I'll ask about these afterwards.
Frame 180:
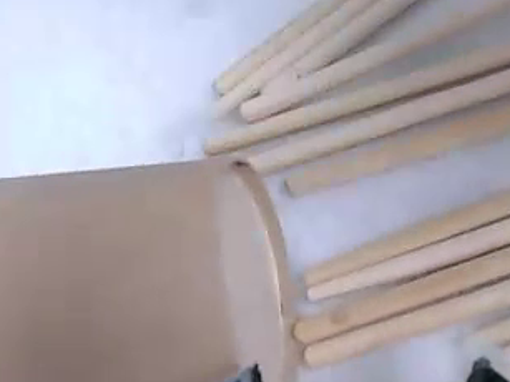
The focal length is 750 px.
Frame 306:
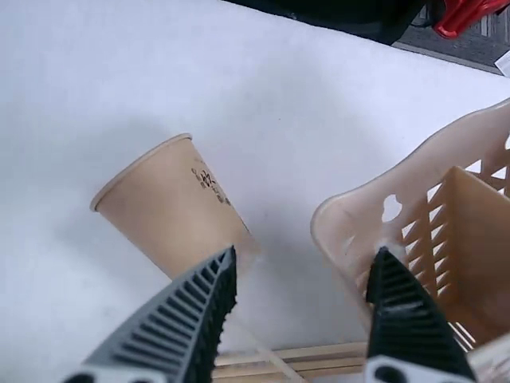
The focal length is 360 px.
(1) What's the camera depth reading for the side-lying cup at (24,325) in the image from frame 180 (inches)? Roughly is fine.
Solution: Maybe 5 inches.
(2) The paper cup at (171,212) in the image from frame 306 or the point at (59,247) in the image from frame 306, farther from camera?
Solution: The point at (59,247) in the image from frame 306, by depth.
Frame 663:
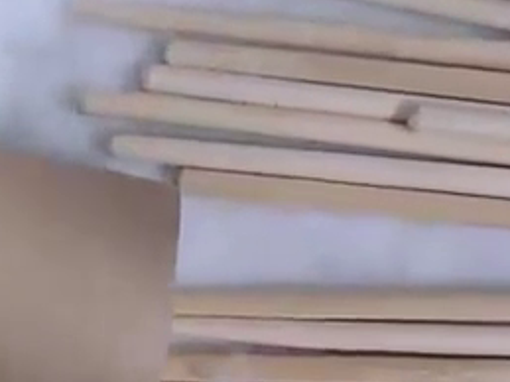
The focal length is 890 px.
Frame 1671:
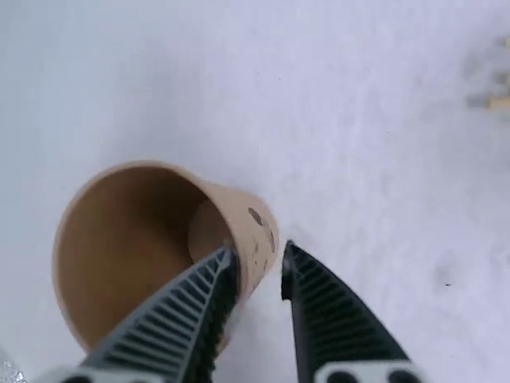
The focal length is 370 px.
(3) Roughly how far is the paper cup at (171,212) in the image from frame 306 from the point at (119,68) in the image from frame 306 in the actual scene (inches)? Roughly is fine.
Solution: They're about 6 inches apart.
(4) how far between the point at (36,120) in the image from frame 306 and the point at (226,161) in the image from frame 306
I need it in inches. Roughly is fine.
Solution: That's roughly 5 inches.
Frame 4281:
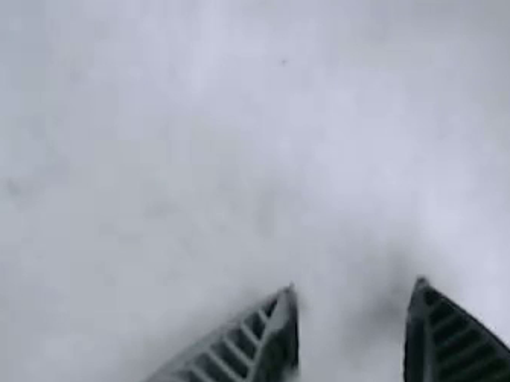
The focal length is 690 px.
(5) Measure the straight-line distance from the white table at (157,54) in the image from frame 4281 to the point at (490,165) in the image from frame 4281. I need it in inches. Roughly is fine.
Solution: About 3 inches.
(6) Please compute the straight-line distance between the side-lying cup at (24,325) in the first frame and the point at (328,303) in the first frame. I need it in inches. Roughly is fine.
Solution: Just about 3 inches.
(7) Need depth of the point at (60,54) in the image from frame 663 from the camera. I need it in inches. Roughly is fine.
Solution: Close to 7 inches.
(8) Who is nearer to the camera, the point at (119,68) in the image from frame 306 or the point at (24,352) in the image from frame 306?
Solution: The point at (24,352) in the image from frame 306, by the look of it.
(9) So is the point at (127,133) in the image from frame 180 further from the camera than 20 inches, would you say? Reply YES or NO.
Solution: NO
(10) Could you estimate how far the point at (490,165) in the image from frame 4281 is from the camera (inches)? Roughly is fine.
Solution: The depth is 5 inches.
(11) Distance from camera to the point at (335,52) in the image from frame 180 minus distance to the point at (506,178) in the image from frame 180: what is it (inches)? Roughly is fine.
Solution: It's 1 inch farther away.
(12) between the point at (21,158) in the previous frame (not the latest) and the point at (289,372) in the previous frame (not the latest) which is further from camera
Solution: The point at (21,158) in the previous frame (not the latest), I'd say.
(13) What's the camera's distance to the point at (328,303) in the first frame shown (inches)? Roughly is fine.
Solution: The point at (328,303) in the first frame shown sits about 7 inches away.
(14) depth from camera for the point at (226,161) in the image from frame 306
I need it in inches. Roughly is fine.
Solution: 11 inches.
